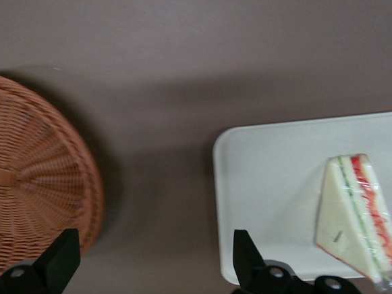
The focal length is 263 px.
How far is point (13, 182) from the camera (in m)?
0.363
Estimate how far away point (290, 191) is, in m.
0.370
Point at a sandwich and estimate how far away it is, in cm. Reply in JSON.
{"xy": [354, 216], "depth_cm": 31.2}
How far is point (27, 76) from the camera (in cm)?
32.6
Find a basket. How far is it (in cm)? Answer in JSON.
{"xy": [14, 180], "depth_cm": 36.2}
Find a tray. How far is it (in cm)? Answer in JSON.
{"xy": [264, 185], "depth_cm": 36.7}
